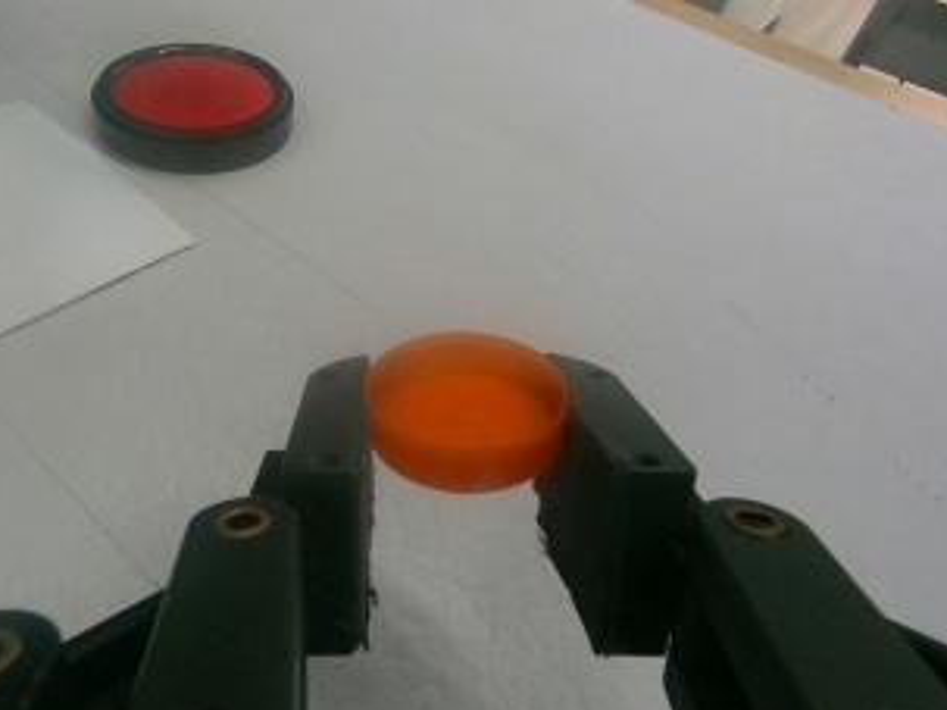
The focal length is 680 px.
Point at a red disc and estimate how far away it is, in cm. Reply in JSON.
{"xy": [189, 92], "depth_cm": 23.8}
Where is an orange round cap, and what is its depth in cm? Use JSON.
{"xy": [464, 389], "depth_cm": 8.4}
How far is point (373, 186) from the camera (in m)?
0.234
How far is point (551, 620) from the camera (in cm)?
14.1
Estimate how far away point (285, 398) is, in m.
0.170
